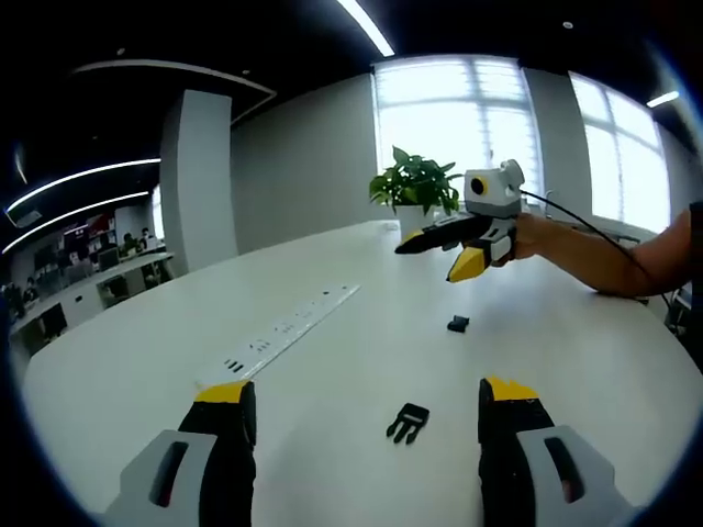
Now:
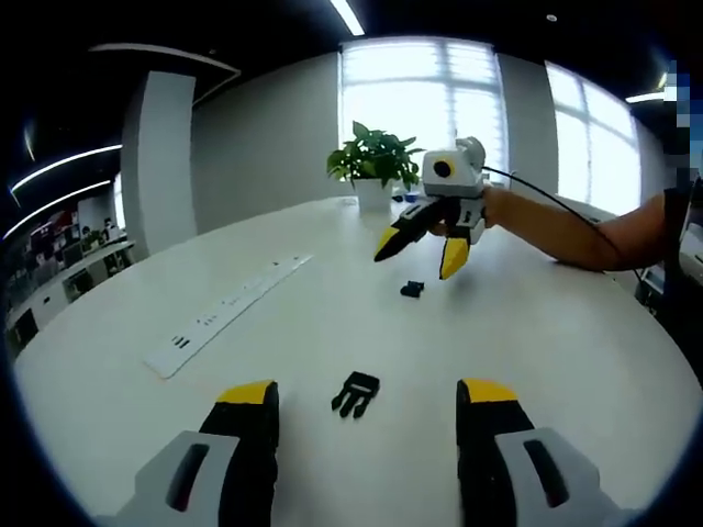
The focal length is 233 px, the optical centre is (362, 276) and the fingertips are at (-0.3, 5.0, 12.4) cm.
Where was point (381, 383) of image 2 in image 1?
[430, 414]
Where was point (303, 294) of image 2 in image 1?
[355, 326]
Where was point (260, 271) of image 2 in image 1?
[309, 299]
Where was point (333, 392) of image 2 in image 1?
[387, 421]
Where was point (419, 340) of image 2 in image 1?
[463, 373]
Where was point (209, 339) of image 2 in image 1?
[263, 365]
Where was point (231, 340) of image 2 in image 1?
[286, 368]
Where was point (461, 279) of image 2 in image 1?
[503, 311]
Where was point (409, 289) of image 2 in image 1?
[455, 324]
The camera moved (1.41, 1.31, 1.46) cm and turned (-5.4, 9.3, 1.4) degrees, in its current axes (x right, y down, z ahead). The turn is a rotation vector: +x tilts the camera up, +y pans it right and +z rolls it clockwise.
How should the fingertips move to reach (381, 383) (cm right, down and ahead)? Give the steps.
In image 1: (430, 414)
Lens distortion: too large to triangulate
Estimated depth ≈ 13.9 cm
Right of the camera ≈ 1.3 cm
Down from the camera ≈ 6.9 cm
From the fingertips = (right, down, depth) - fingertips = (1.3, 6.9, 13.9) - (-0.3, 5.0, 12.4) = (1.6, 1.9, 1.5) cm
Between the fingers? no
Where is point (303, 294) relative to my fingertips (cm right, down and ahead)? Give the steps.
In image 1: (355, 326)
Lens distortion: too large to triangulate
Estimated depth ≈ 25.6 cm
Right of the camera ≈ -6.6 cm
Down from the camera ≈ 2.1 cm
From the fingertips = (right, down, depth) - fingertips = (-6.6, 2.1, 25.6) - (-0.3, 5.0, 12.4) = (-6.3, -2.9, 13.2) cm
Between the fingers? no
